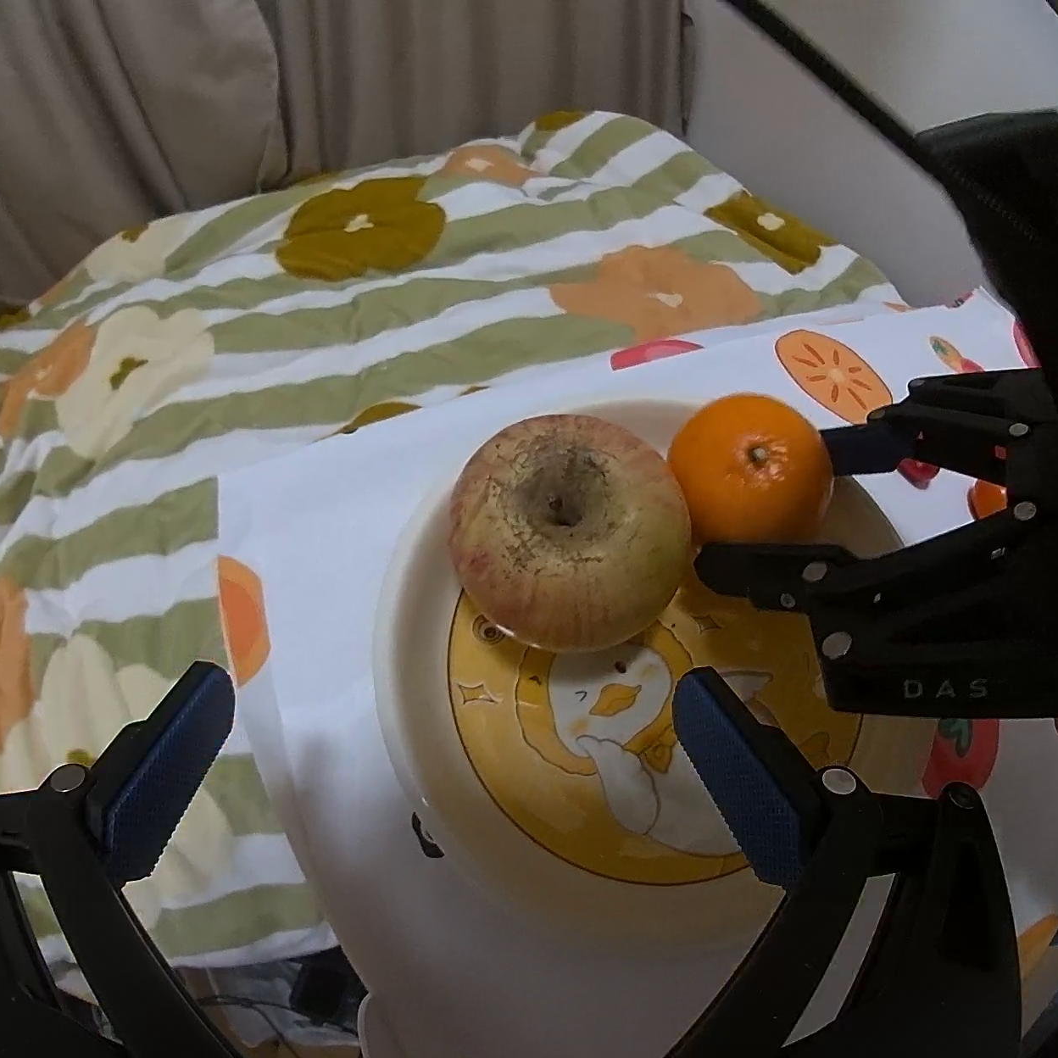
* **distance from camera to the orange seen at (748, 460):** 14.1 centimetres
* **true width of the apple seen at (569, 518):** 6.6 centimetres
